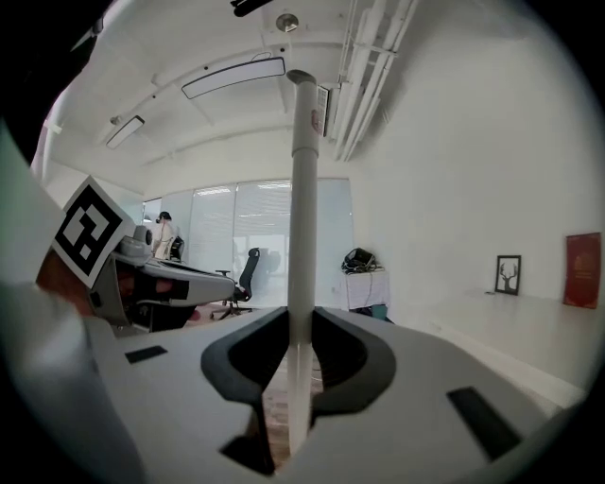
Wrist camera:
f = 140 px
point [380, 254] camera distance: 196 centimeters
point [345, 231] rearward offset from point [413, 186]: 125 centimeters
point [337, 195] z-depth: 249 centimeters
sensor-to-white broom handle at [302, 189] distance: 10 centimeters
